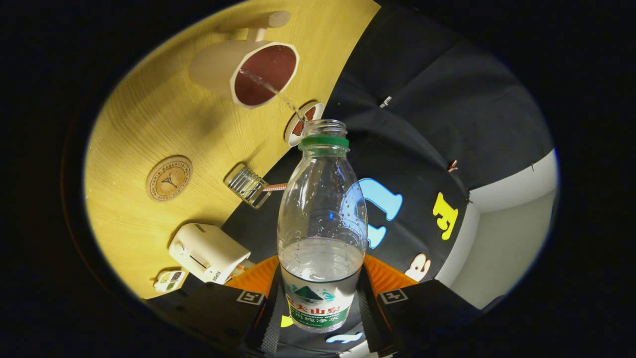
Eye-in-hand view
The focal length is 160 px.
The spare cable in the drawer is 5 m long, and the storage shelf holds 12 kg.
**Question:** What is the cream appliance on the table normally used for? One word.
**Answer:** Toasting

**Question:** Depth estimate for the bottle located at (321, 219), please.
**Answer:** Approximately 9.0 cm

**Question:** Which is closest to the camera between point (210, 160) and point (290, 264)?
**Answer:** Point (290, 264)

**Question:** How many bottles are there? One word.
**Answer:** One

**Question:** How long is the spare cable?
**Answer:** The spare cable is 5 m long.

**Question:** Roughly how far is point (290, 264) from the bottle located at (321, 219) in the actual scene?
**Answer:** Approximately 4.2 cm

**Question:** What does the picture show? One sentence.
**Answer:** A gripper holds a clear plastic bottle partly filled with liquid, near a wooden surface with various items and a dark cloth with colourful letters.

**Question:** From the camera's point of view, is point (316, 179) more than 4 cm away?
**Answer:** Yes

